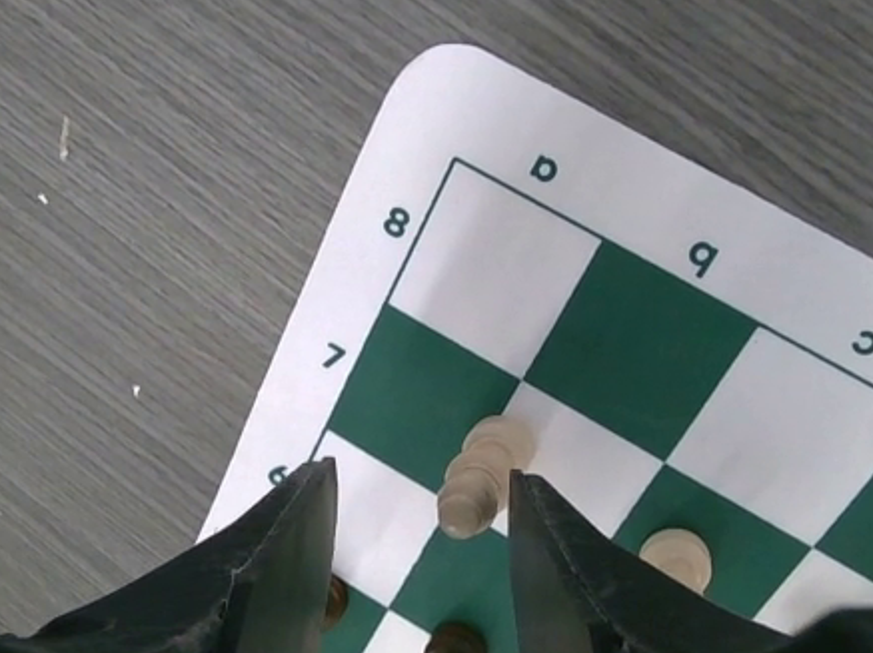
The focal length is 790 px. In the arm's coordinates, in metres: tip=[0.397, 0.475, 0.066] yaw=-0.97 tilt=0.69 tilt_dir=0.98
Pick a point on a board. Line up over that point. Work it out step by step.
Board: pixel (724, 376)
Where the gripper would land: (449, 450)
Error right in the image ≈ 0.055 m
Error up in the image ≈ 0.017 m
Image right, in the arm's axes = (cos(yaw), sin(yaw)) = (cos(-0.97), sin(-0.97)) = (0.565, -0.825)
Image up, in the arm's axes = (-sin(yaw), cos(yaw)) = (0.825, 0.565)
Move = error right × image right + error up × image up = 0.055 × (0.565, -0.825) + 0.017 × (0.825, 0.565) = (0.045, -0.036) m
Goal = tip + move = (0.397, 0.475) + (0.045, -0.036) = (0.442, 0.439) m
Distance to move = √(0.045² + (-0.036)²) = 0.058 m
Lined up to begin with (within 0.02 m)? 0.058 ≥ 0.02, so no
